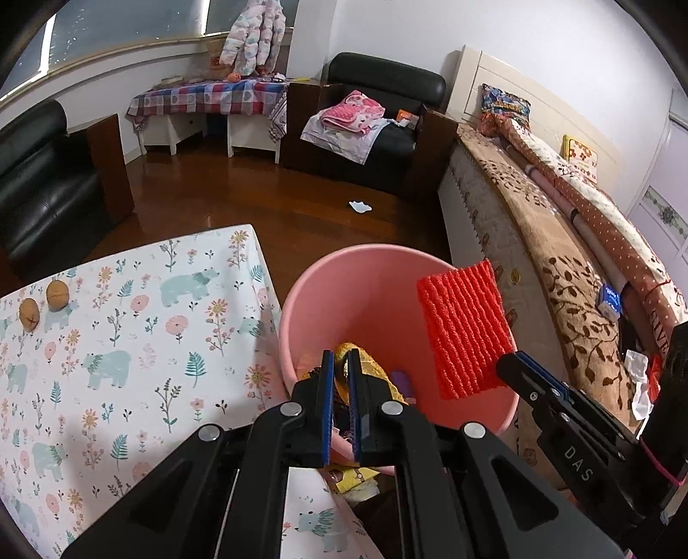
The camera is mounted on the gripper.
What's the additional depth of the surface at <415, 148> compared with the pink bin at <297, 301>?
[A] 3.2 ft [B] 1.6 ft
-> [A]
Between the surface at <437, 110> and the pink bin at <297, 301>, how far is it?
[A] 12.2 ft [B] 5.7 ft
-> [B]
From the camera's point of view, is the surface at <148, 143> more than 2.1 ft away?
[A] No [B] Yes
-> [B]
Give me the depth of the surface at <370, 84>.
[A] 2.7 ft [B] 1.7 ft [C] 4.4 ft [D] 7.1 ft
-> [C]
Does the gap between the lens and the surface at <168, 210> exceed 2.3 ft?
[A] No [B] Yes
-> [B]
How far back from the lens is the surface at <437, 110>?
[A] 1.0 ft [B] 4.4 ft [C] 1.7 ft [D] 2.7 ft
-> [B]
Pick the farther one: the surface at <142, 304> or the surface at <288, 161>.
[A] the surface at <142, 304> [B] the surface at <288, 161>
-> [B]
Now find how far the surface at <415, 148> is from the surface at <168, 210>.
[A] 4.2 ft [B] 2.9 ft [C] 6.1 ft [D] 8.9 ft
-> [A]
